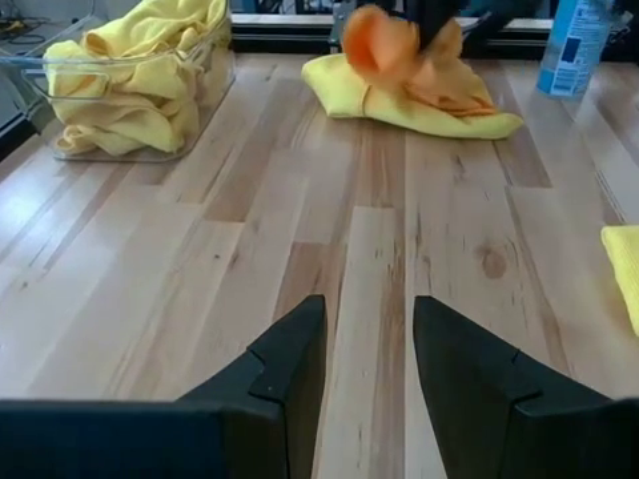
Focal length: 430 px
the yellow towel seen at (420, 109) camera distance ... 43.6 centimeters
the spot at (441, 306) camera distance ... 9.6 centimeters
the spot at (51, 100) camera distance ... 40.0 centimeters
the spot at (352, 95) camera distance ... 46.2 centimeters
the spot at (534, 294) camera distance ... 29.4 centimeters
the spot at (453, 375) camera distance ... 7.7 centimeters
